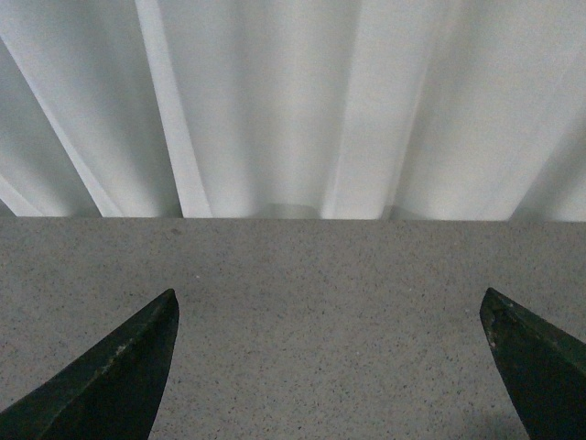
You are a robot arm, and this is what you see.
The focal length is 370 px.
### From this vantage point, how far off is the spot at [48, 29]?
32.7 centimeters

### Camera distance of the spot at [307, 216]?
52.7 centimeters

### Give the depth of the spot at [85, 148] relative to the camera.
41.6 centimeters

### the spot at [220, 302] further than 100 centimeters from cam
no

